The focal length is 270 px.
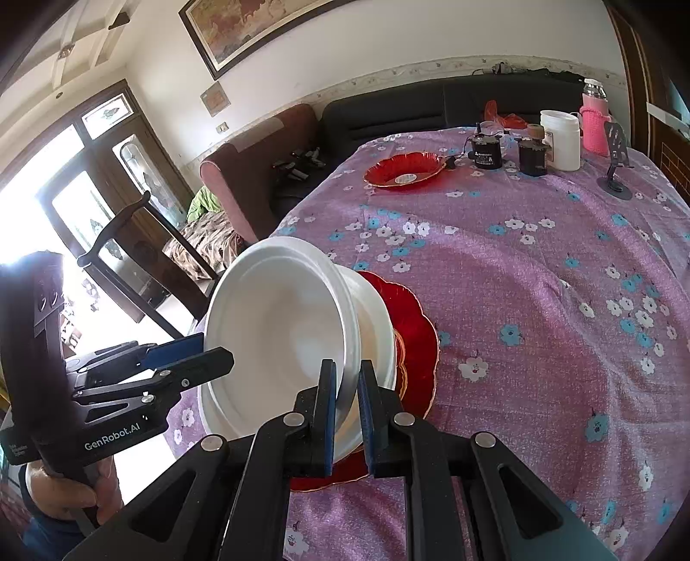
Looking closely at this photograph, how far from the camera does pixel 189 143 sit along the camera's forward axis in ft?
7.453

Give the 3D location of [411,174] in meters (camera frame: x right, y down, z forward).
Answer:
(0.141, -0.244, 0.472)

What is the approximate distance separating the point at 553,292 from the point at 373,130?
5.179 ft

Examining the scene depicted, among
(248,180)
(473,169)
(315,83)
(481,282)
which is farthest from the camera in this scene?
(315,83)

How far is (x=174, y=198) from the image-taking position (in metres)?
2.643

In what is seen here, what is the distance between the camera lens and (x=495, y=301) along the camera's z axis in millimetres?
230

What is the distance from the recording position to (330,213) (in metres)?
0.458

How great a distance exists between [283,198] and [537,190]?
51.65 inches

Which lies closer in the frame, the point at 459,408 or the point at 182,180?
the point at 459,408

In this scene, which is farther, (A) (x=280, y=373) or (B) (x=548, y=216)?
(B) (x=548, y=216)

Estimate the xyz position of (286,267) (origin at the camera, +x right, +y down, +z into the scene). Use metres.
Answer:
(-0.035, -0.020, 0.171)

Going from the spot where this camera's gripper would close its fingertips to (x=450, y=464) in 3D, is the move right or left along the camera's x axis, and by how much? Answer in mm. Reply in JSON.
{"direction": "right", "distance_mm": 32}

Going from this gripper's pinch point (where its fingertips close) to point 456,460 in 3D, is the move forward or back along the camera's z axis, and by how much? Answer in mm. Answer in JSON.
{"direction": "back", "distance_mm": 67}

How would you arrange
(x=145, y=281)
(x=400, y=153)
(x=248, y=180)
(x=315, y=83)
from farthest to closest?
1. (x=145, y=281)
2. (x=315, y=83)
3. (x=248, y=180)
4. (x=400, y=153)

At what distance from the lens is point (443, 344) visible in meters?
0.226

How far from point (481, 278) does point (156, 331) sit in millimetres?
2577

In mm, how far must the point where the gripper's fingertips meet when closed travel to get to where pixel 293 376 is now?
73

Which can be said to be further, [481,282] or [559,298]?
[481,282]

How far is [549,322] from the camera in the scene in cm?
19.0

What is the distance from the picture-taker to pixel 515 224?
0.931ft

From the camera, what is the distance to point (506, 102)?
903 millimetres

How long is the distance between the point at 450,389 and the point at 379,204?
12.74 inches

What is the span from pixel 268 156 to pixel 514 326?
153.0 cm

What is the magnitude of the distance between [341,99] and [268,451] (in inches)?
76.60

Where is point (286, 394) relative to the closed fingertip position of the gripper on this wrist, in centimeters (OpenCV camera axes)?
(-4.1, 3.5, 5.5)

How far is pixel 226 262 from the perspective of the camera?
1676 millimetres

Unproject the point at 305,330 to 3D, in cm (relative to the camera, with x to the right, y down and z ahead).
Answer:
(-2.5, 2.4, 18.9)
